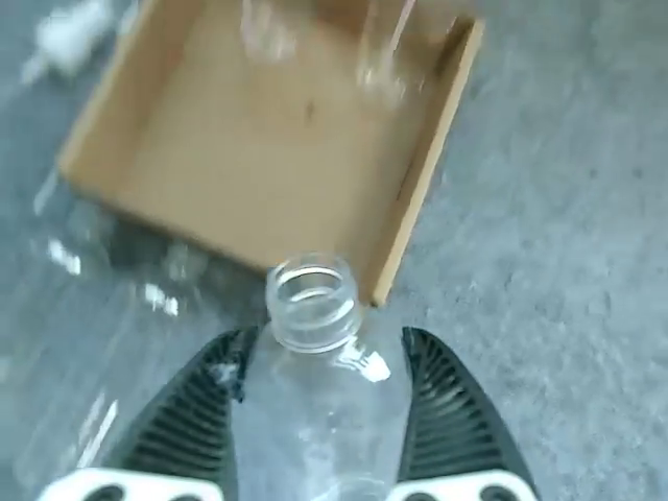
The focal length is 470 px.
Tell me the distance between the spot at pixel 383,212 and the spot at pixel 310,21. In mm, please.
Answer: 120
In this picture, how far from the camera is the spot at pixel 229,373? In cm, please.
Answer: 10
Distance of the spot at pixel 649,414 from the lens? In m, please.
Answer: 0.25
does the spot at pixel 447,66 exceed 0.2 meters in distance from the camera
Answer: Yes
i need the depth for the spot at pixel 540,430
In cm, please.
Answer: 24
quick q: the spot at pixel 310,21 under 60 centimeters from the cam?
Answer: Yes
